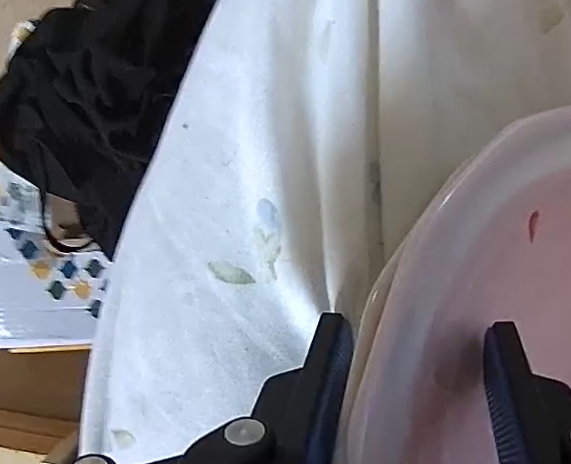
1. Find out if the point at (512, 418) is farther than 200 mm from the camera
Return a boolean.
False
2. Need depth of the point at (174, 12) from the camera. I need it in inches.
13.0 in.
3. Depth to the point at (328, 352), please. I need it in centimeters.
10.3 cm.
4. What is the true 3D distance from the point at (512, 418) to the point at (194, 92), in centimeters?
11.5 cm.
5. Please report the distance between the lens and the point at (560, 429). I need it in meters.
0.074 m.
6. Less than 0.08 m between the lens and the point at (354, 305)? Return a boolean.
False
